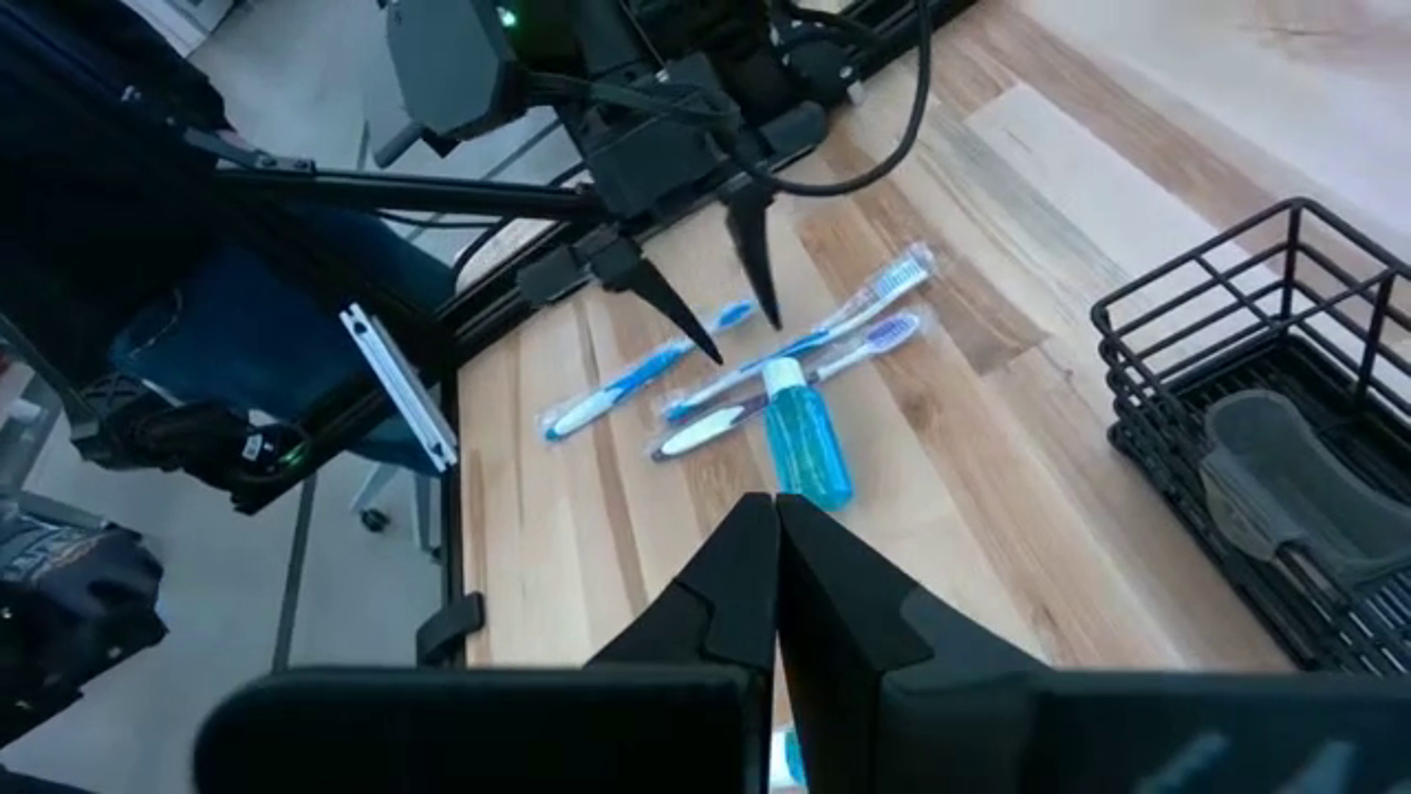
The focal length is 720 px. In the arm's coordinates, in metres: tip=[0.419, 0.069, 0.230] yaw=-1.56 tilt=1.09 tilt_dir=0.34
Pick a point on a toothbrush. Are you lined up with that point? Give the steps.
Toothbrush: pixel (737, 312)
Where the gripper would land, going straight down: (1059, 770)
Offset right in the picture ≈ -0.124 m
Offset up in the picture ≈ 0.284 m
Picture right, in the arm's axes = (cos(yaw), sin(yaw)) = (cos(-1.56), sin(-1.56)) = (0.011, -1.000)
Picture up, in the arm's axes = (-sin(yaw), cos(yaw)) = (1.000, 0.011)
Move = offset right × picture right + offset up × picture up = -0.124 × (0.011, -1.000) + 0.284 × (1.000, 0.011) = (0.283, 0.127) m
New position = tip + move = (0.419, 0.069) + (0.283, 0.127) = (0.702, 0.196) m
Distance to move = √(0.283² + 0.127²) = 0.310 m
Lined up (within 0.02 m)? 0.310 ≥ 0.02, so no
